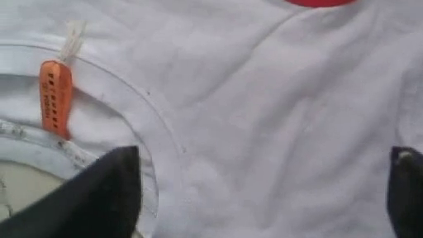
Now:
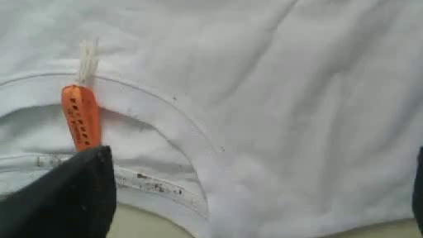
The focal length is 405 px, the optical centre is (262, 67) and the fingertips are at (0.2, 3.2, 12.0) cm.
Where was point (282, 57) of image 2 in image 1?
[257, 73]
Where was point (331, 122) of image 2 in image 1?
[290, 143]
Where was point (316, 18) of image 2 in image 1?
[295, 44]
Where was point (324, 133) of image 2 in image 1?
[281, 152]
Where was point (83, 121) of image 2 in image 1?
[55, 97]
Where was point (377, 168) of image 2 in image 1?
[322, 194]
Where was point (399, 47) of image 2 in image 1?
[363, 85]
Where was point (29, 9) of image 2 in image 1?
out of view
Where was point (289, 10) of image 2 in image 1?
[272, 31]
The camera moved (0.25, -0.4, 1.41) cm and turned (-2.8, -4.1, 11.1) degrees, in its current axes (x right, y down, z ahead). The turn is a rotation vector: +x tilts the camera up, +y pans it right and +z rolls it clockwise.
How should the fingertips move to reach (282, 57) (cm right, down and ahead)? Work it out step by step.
In image 1: (257, 73)
Lens distortion: small
Without the rotation = (257, 73) rotated by (2.8, 4.1, -11.1) degrees = (285, 51)
Parallax in y = 51 - 57 = -6 px, too small to triangulate
Estimated depth ≈ 22.9 cm
Right of the camera = (x - centre x) * depth / focal length = (282 - 262) * 22.9 / 405 = 1.1 cm
Down from the camera = (y - centre y) * depth / focal length = (57 - 67) * 22.9 / 405 = -0.6 cm
From the fingertips = (right, down, depth) - fingertips = (1.1, -0.6, 22.9) - (0.2, 3.2, 12.0) = (0.9, -3.8, 10.9) cm
Would the fingertips close on that exact spot? no
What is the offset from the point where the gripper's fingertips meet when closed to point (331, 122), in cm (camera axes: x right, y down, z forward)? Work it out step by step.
In image 1: (290, 143)
Lens distortion: small
Without the rotation = (290, 143) rotated by (2.8, 4.1, -11.1) degrees = (331, 114)
Parallax in y = 114 - 122 = -8 px, too small to triangulate
Estimated depth ≈ 23.3 cm
Right of the camera = (x - centre x) * depth / focal length = (331 - 262) * 23.3 / 405 = 4.0 cm
Down from the camera = (y - centre y) * depth / focal length = (122 - 67) * 23.3 / 405 = 3.2 cm
From the fingertips = (right, down, depth) - fingertips = (4.0, 3.2, 23.3) - (0.2, 3.2, 12.0) = (3.8, 0.0, 11.3) cm
Would the fingertips close on that exact spot? no
